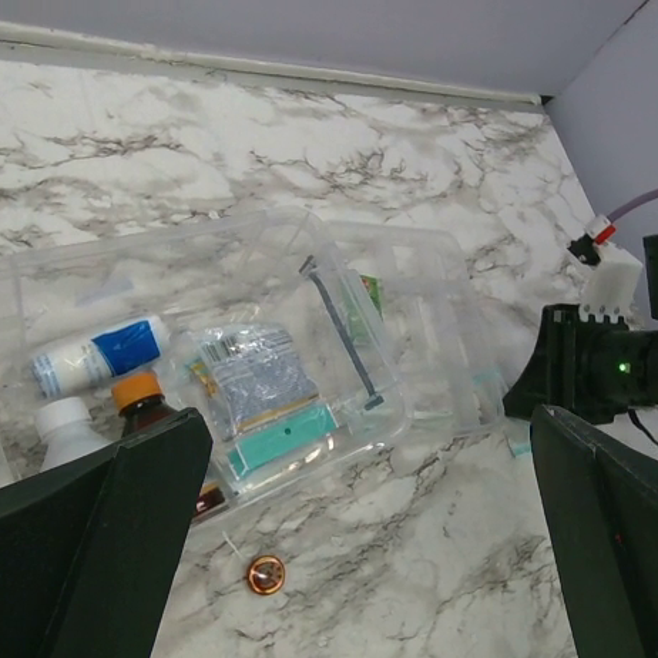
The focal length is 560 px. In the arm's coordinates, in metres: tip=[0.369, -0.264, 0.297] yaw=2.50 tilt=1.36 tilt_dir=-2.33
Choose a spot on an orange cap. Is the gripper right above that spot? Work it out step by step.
Orange cap: pixel (141, 385)
Where the gripper would land: (183, 539)
Offset right in the picture ≈ -0.046 m
Offset up in the picture ≈ 0.088 m
Picture right, in the arm's axes = (cos(yaw), sin(yaw)) = (cos(2.50), sin(2.50)) = (-0.801, 0.598)
Picture up, in the arm's axes = (-sin(yaw), cos(yaw)) = (-0.598, -0.801)
Move = offset right · picture right + offset up · picture up = -0.046 · (-0.801, 0.598) + 0.088 · (-0.598, -0.801) = (-0.016, -0.098) m
Target = tip + move = (0.369, -0.264) + (-0.016, -0.098) = (0.353, -0.362) m
Length of the move = √((-0.016)² + (-0.098)²) = 0.099 m
Lined up (within 0.02 m)? 0.099 ≥ 0.02, so no
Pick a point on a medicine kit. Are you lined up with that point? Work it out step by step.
Medicine kit: pixel (315, 338)
Where the gripper would land: (183, 539)
Offset right in the picture ≈ 0.081 m
Offset up in the picture ≈ 0.168 m
Picture right, in the arm's axes = (cos(yaw), sin(yaw)) = (cos(2.50), sin(2.50)) = (-0.801, 0.598)
Picture up, in the arm's axes = (-sin(yaw), cos(yaw)) = (-0.598, -0.801)
Move = offset right · picture right + offset up · picture up = 0.081 · (-0.801, 0.598) + 0.168 · (-0.598, -0.801) = (-0.165, -0.086) m
Target = tip + move = (0.369, -0.264) + (-0.165, -0.086) = (0.204, -0.350) m
Length of the move = √((-0.165)² + (-0.086)²) = 0.186 m
Lined up (within 0.02 m)? 0.186 ≥ 0.02, so no
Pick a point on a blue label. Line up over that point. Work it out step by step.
Blue label: pixel (128, 348)
Where the gripper would land: (183, 539)
Offset right in the picture ≈ -0.058 m
Offset up in the picture ≈ 0.113 m
Picture right, in the arm's axes = (cos(yaw), sin(yaw)) = (cos(2.50), sin(2.50)) = (-0.801, 0.598)
Picture up, in the arm's axes = (-sin(yaw), cos(yaw)) = (-0.598, -0.801)
Move = offset right · picture right + offset up · picture up = -0.058 · (-0.801, 0.598) + 0.113 · (-0.598, -0.801) = (-0.021, -0.125) m
Target = tip + move = (0.369, -0.264) + (-0.021, -0.125) = (0.348, -0.389) m
Length of the move = √((-0.021)² + (-0.125)²) = 0.127 m
Lined up before the move (within 0.02 m)? 0.127 ≥ 0.02, so no
